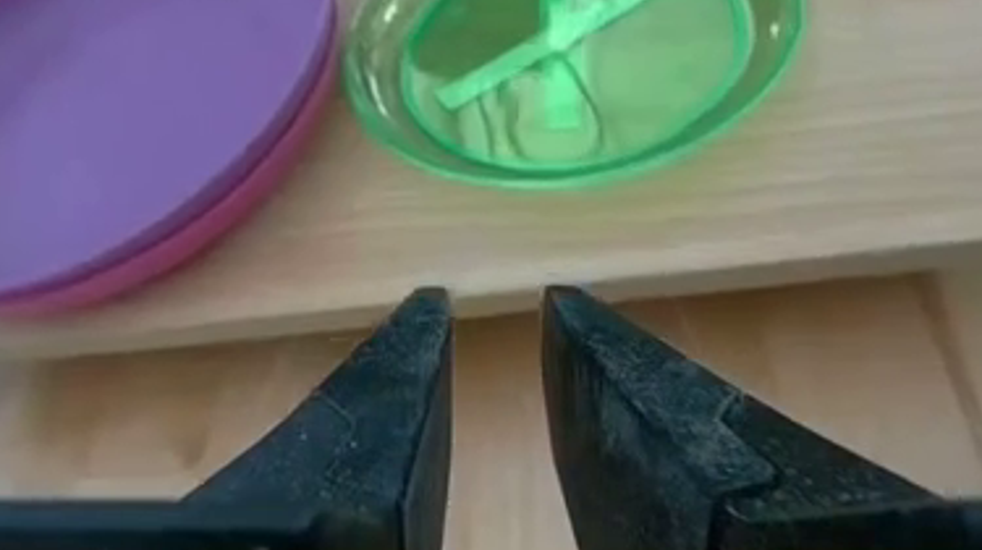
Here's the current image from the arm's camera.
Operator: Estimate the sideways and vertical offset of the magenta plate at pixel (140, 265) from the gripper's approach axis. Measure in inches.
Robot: Left by 3.8 in, down by 2.2 in.
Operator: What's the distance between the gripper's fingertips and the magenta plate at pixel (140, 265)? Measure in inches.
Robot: About 7.0 in.
